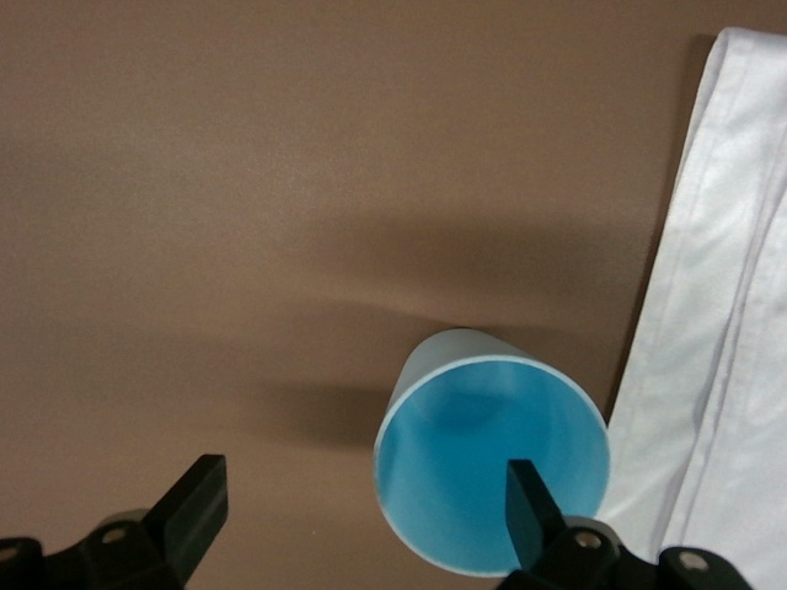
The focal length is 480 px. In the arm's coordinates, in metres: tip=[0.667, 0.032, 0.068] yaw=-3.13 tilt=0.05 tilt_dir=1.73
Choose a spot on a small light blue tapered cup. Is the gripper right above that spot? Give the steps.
Small light blue tapered cup: at (474, 406)
Going straight down, the gripper lands at: (375, 407)
Offset right in the image ≈ 0.049 m
Offset up in the image ≈ -0.001 m
Image right, in the arm's axes = (cos(yaw), sin(yaw)) = (cos(-3.13), sin(-3.13)) = (-1.000, -0.012)
Image up, in the arm's axes = (-sin(yaw), cos(yaw)) = (0.012, -1.000)
Move = offset right · image right + offset up · image up = 0.049 · (-1.000, -0.012) + (-0.001) · (0.012, -1.000) = (-0.049, 0.000) m
New position = tip + move = (0.667, 0.032) + (-0.049, 0.000) = (0.618, 0.032) m
Distance to move = √((-0.049)² + 0.000²) = 0.049 m
Lined up (within 0.02 m)? 0.049 ≥ 0.02, so no
